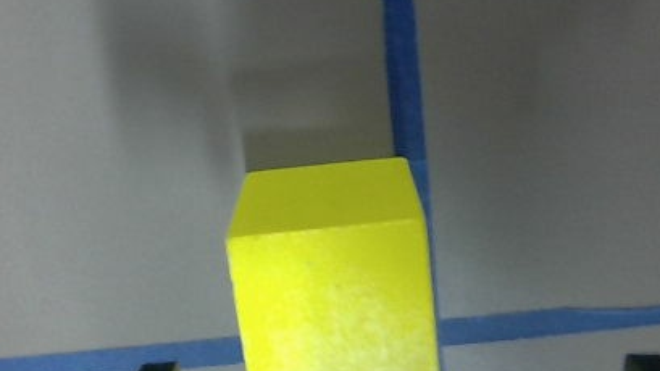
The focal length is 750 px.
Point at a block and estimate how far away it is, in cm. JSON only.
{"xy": [326, 239], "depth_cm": 18.4}
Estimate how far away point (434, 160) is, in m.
0.231
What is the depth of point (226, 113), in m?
0.226
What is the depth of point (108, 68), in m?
0.222
